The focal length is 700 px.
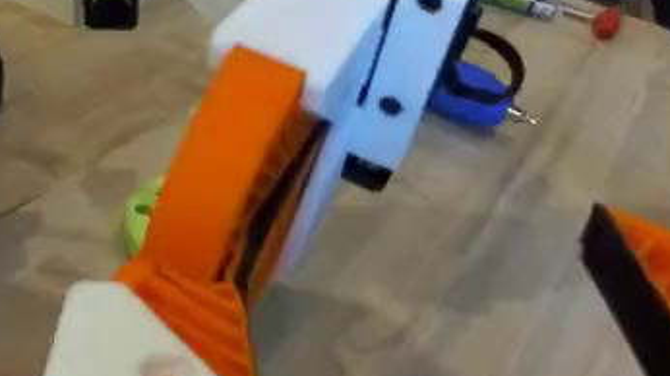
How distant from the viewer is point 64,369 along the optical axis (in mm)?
104

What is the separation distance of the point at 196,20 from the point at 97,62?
0.128 metres

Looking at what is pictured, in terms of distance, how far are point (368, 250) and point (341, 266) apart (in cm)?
2.5

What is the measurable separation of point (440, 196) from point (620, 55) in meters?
0.399

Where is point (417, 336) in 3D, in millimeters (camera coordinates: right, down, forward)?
(44, 81, 392)

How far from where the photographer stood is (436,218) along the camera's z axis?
484mm

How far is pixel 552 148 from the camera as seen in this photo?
59.6 centimetres

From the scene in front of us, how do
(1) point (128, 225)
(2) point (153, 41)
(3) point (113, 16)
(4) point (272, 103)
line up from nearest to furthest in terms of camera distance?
(4) point (272, 103), (3) point (113, 16), (1) point (128, 225), (2) point (153, 41)

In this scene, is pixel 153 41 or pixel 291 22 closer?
pixel 291 22

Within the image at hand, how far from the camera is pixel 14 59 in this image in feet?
1.725

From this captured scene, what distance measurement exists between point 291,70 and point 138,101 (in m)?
0.388

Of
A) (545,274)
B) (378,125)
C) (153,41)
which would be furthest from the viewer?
(153,41)

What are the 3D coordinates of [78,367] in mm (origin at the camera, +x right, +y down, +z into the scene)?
(-39, 27, 104)

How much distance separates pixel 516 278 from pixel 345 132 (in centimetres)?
25.3

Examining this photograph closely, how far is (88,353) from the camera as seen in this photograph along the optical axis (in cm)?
10.7

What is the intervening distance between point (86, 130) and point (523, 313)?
30.7 cm

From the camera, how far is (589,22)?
33.60 inches

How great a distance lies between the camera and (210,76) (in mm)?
570

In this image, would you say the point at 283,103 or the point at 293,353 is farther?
the point at 293,353

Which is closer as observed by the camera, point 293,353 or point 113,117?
point 293,353

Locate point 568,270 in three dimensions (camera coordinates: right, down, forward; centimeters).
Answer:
(14.8, 5.3, 47.0)

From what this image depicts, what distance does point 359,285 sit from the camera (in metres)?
0.413

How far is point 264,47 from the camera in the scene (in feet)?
0.548
